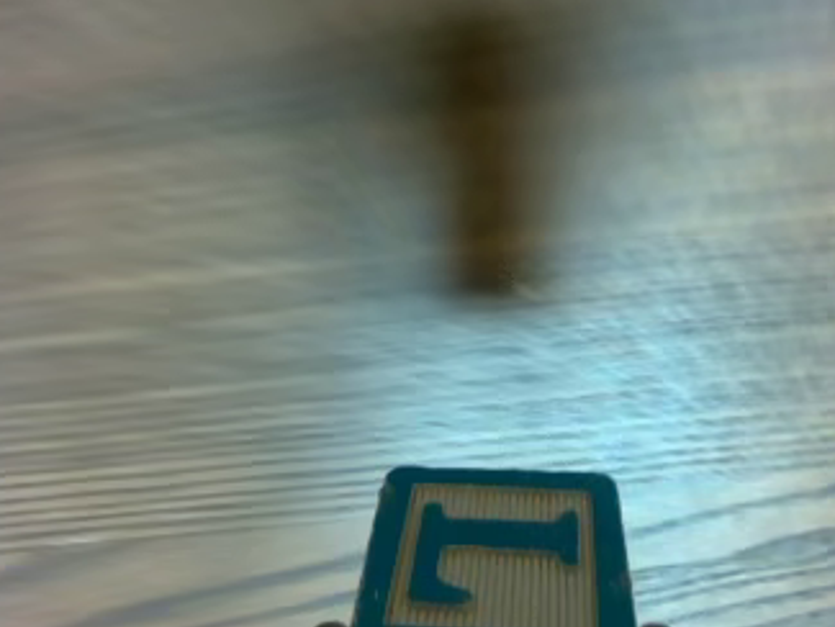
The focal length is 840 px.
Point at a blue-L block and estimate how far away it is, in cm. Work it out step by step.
Position in the image: (494, 574)
Edge pixels: (365, 561), (627, 567)
Size in the image = sqrt((627 - 365)**2 + (567 - 561)**2) = 262 px
Actual size ~ 3.0 cm
Distance = focal length * actual size / size in the image = 840 * 3.0 / 262 = 9.6 cm
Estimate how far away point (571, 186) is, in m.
0.130
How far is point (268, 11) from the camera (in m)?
0.118
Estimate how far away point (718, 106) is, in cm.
12.4
